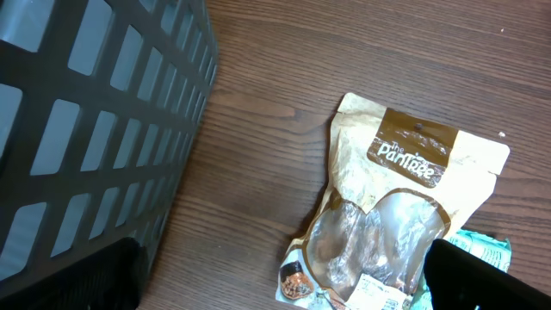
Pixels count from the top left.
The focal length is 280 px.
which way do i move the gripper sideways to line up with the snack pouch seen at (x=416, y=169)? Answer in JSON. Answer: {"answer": "right"}
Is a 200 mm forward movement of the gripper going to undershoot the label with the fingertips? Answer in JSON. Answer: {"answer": false}
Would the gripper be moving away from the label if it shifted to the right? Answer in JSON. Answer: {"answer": false}
